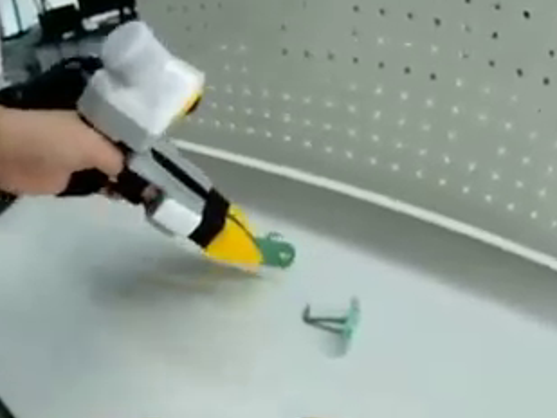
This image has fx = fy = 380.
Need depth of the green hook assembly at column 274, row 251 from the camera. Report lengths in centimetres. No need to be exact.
32
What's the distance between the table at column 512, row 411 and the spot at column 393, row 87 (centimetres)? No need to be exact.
29
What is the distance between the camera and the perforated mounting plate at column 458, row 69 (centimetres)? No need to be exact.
30
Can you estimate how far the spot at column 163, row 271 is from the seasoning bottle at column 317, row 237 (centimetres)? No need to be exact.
Not found
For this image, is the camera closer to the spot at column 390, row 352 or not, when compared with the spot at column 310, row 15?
Yes
